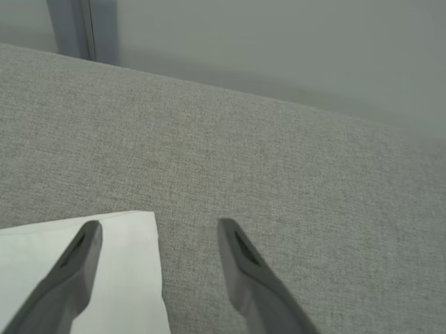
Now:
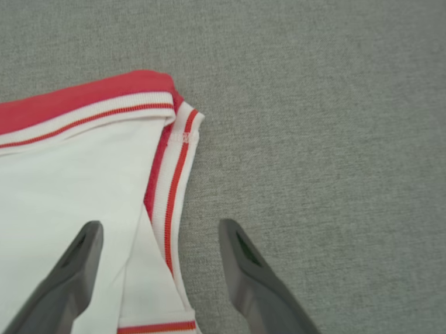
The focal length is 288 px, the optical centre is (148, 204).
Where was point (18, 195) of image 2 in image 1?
out of view
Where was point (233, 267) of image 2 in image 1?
on the gripper
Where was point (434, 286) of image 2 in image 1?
out of view
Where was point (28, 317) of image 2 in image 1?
on the gripper
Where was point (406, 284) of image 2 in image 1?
out of view
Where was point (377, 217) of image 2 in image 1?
out of view
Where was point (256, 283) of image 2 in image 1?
on the gripper
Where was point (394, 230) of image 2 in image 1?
out of view
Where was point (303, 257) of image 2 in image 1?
out of view
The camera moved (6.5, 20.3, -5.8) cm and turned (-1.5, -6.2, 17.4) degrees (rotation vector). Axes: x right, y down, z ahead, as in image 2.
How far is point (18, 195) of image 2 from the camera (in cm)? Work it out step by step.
In image 1: out of view, so can't triangulate
Estimated depth: about 15.0 cm
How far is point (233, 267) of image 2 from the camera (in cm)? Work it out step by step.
In image 1: it moves with the camera, so can't triangulate
Estimated depth: about 8.7 cm
